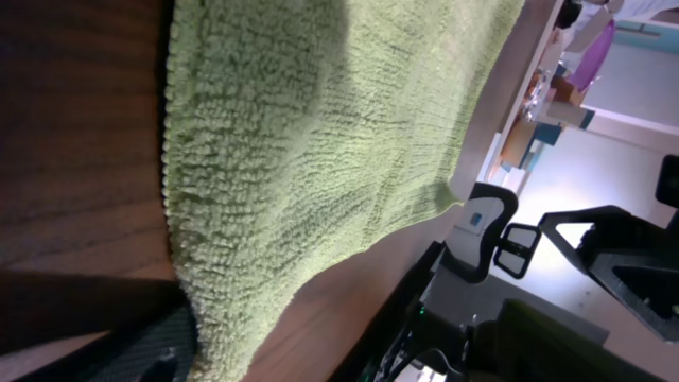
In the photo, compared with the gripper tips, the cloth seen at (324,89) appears higher.
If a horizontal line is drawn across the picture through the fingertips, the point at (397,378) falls below it.
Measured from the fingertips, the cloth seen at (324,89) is 63 mm away.
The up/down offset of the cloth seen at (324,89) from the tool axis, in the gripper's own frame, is 55 mm up.
